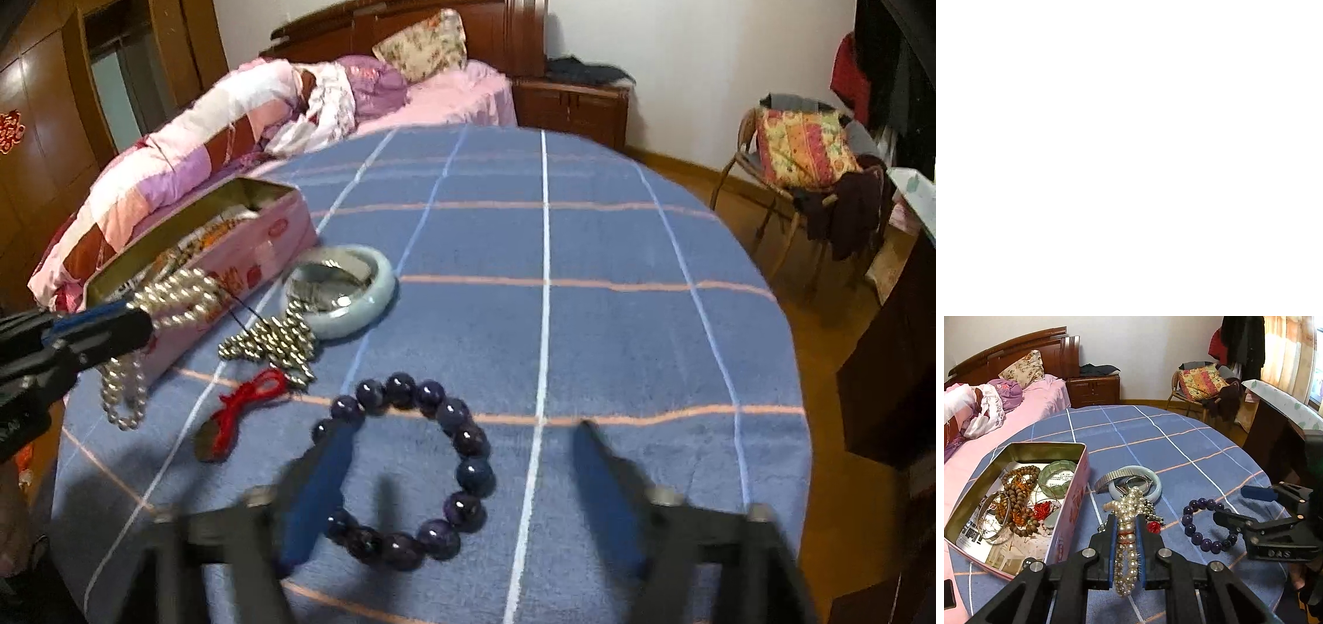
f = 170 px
Find how much deeper the wooden nightstand near (x=1093, y=390) is than the tin near (x=1070, y=506) in this image. Answer in cm. Just the number. Answer: 138
Roughly how far is the floral pillow near (x=1022, y=367) from the bed near (x=1035, y=399) in the actual scene? Answer in cm. Just the number. Answer: 61
How far away does the blue checked tablecloth near (x=1150, y=439) sit from the point where this was shot? Answer in cm. Just the number. Answer: 35
Can you tell me which is farther away, the spot at pixel (x=1117, y=367) or the bed near (x=1035, y=399)? Answer: spot at pixel (x=1117, y=367)
